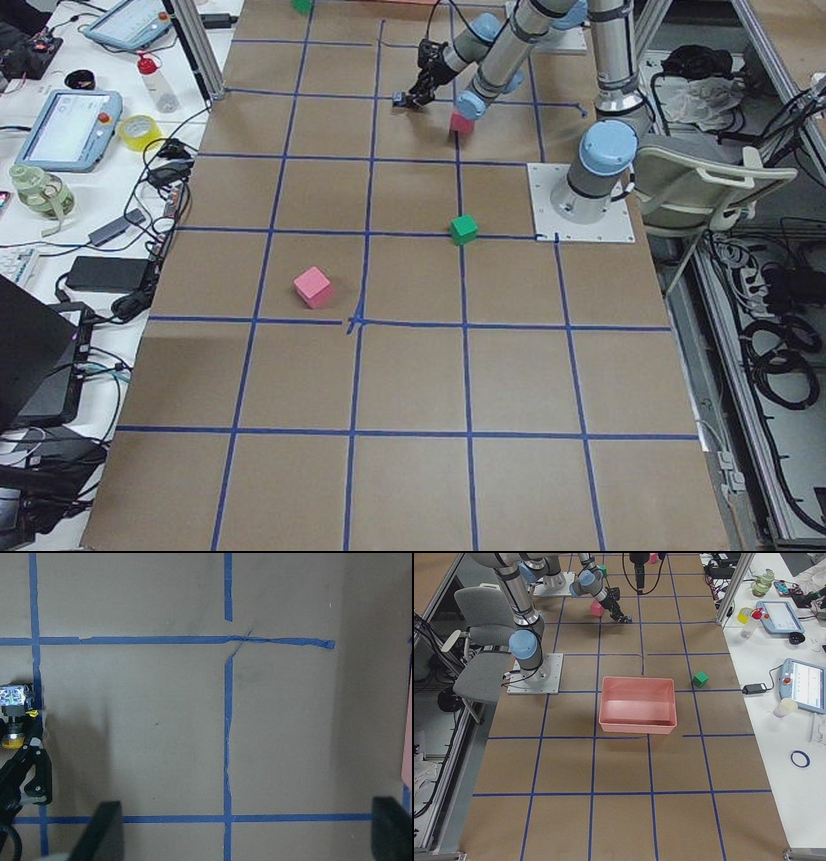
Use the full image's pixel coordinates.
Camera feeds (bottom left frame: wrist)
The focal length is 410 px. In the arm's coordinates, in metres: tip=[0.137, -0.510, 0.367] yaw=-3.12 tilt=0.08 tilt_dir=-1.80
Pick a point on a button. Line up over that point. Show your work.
Button: pixel (12, 713)
Spot straight below the gripper: (221, 697)
Gap right in the image: about -0.253 m
Gap up in the image: about -0.010 m
Image right, in the arm's axes = (cos(yaw), sin(yaw)) = (cos(-3.12), sin(-3.12)) = (-1.000, -0.022)
Image up, in the arm's axes = (-sin(yaw), cos(yaw)) = (0.022, -1.000)
Move = gap right * image right + gap up * image up = -0.253 * (-1.000, -0.022) + (-0.010) * (0.022, -1.000) = (0.253, 0.016) m
Target = tip + move = (0.137, -0.510) + (0.253, 0.016) = (0.390, -0.494) m
Distance to move = sqrt(0.253^2 + 0.016^2) = 0.254 m
Lined up before the move (within 0.02 m)? 0.254 >= 0.02, so no
